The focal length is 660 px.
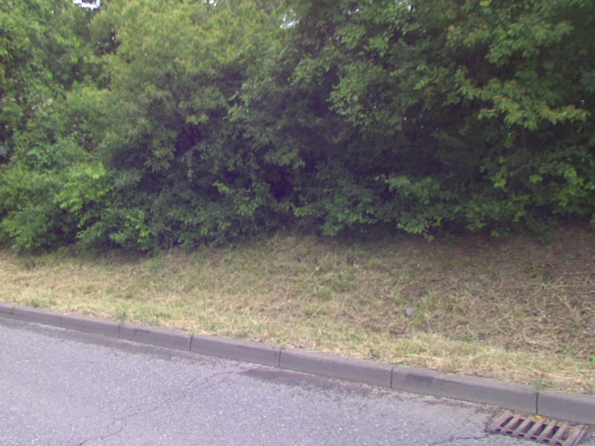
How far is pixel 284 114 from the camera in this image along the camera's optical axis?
862 centimetres

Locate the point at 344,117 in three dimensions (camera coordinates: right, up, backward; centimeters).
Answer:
(54, 124, -814)

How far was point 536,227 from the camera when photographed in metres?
7.64

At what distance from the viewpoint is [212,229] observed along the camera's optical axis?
9.20 m

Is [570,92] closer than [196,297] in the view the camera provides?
Yes

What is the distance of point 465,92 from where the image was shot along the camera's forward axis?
6985 mm

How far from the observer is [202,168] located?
9.52 meters

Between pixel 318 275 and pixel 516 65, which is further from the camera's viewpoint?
pixel 318 275

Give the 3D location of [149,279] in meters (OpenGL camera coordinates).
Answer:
(-2.07, -0.78, -9.13)

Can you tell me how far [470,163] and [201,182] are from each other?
3658 millimetres

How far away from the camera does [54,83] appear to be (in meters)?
13.5

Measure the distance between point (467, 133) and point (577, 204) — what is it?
4.15 ft

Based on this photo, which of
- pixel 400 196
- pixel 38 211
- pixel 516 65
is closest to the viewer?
pixel 516 65

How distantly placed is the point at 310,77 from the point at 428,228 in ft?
7.26

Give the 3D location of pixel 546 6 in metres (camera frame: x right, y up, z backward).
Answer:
(2.07, 1.79, -6.00)

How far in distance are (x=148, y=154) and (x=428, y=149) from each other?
183 inches

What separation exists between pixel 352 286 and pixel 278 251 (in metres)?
1.43

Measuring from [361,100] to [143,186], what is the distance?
4169 mm

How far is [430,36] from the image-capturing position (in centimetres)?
782

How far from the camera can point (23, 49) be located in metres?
12.3

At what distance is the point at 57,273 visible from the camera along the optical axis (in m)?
10.3

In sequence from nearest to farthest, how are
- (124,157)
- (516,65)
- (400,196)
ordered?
1. (516,65)
2. (400,196)
3. (124,157)

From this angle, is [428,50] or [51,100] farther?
[51,100]
